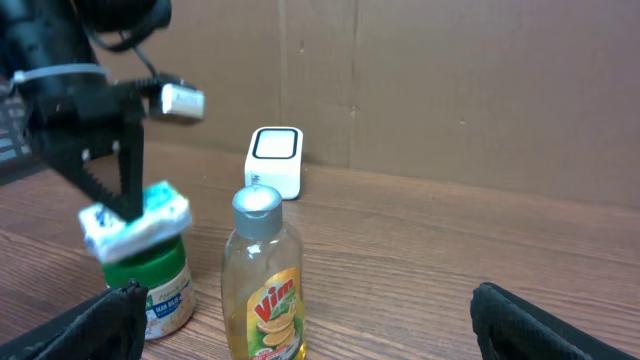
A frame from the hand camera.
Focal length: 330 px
<question>With x increasing rightward in the image, would sorting the list [the jar, the bottle at [263, 305]] by ascending x leave it unchanged?</question>
<answer>yes</answer>
<question>Seen by the camera, which item is not farther left, the jar or the bottle at [263, 305]?</question>
<answer>the bottle</answer>
